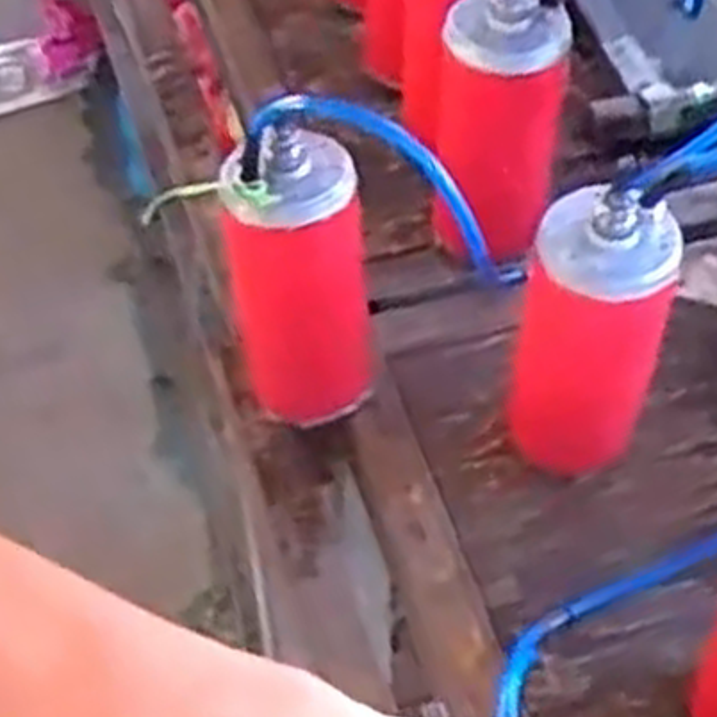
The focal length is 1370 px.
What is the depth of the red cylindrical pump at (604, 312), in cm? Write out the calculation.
Edges: (626, 193), (560, 474)
True size ≈ 16.2 cm
Apparent size = √((626 − 560)² + (474 − 193)²) = 289 px
Distance from the camera = focal length × true size ÷ apparent size = 1370 × 16.2 ÷ 289 = 76.8 cm
